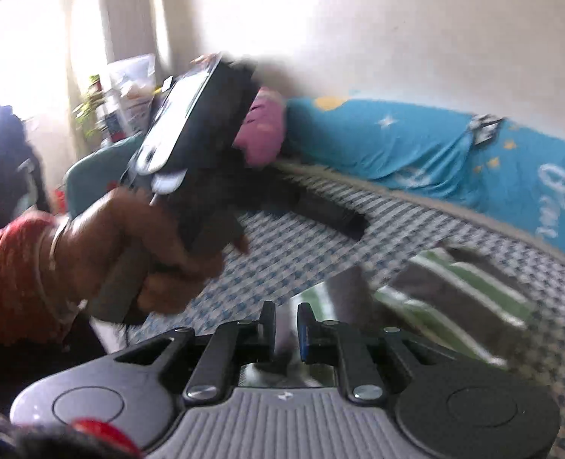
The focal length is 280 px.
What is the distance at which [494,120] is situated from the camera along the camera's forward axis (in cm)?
37.1

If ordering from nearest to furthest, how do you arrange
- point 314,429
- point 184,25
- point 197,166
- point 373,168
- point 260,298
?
point 314,429
point 197,166
point 260,298
point 373,168
point 184,25

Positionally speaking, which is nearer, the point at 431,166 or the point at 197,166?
the point at 197,166

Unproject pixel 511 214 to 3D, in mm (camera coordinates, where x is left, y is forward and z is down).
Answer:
(-387, 361, -32)

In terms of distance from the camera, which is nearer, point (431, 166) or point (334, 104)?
point (431, 166)

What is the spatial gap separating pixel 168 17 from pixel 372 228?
1625 mm

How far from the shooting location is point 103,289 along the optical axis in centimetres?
16.0

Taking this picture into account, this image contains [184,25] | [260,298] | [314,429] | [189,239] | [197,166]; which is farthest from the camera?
[184,25]

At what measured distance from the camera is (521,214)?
0.346m

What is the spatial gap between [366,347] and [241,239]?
0.498 feet

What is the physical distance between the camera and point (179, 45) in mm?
1203

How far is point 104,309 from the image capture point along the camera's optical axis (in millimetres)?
160

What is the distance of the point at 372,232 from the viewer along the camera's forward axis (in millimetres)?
440

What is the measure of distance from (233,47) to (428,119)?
81.0cm

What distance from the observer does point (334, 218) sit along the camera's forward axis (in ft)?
0.630

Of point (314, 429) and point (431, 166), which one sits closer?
point (314, 429)

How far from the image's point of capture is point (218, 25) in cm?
92.3

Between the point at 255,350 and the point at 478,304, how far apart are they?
311 mm

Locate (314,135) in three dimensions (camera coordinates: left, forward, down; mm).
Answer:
(-81, 687, -238)

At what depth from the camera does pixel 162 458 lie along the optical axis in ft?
0.108

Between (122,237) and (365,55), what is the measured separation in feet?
2.190

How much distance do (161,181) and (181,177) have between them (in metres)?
0.016

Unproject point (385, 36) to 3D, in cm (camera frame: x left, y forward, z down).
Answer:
(-23.4, 50.7, -44.7)
